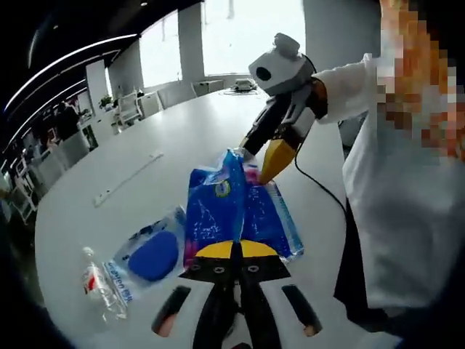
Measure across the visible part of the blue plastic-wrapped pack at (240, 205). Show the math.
Physical size ≈ 10.0 cm
Edge pixels: (187, 208), (284, 203)
Apparent size = √((284 - 187)² + (208 - 203)²) = 97 px
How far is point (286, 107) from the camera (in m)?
0.206
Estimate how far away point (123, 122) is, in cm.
236.1
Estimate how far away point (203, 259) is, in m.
0.081
